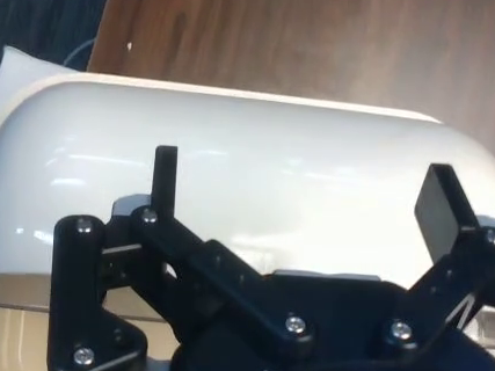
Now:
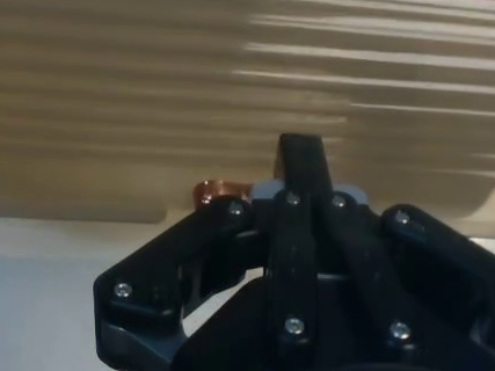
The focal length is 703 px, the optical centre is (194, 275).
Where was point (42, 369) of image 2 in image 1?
out of view
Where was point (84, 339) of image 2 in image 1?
out of view
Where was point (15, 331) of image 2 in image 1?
out of view
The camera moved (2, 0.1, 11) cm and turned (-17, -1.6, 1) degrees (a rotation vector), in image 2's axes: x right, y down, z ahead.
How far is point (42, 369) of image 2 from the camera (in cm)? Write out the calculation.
In image 1: out of view, so can't triangulate
Depth by eye ≈ 51.9 cm
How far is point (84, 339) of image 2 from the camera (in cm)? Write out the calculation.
In image 1: out of view, so can't triangulate
Depth by eye ≈ 51.6 cm
